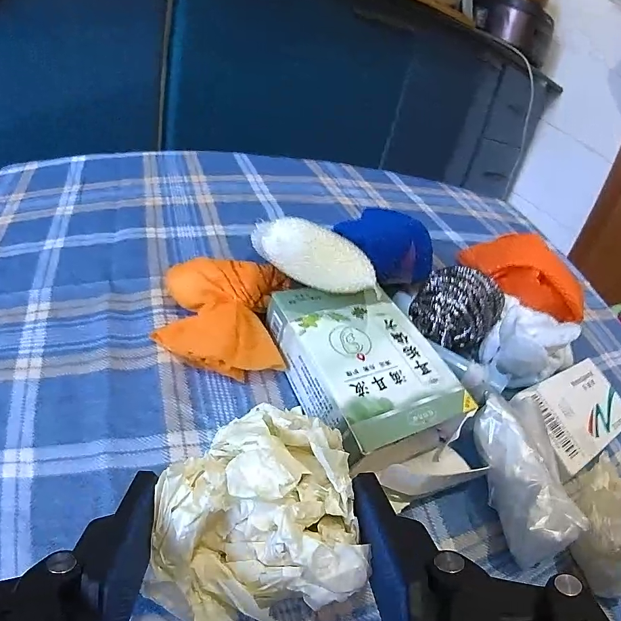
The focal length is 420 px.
1. The pale sponge won't move. To reach it, does the blue cloth seen at [0, 409] go up or down in the image?
A) down
B) up
B
2. Toward the green box seen at [364, 372] in the image: is the pale sponge moved up or down?
A) up
B) down
B
3. Horizontal position check: is the green box seen at [364, 372] right or left of the blue cloth seen at [0, 409] in the image?
A) left
B) right
B
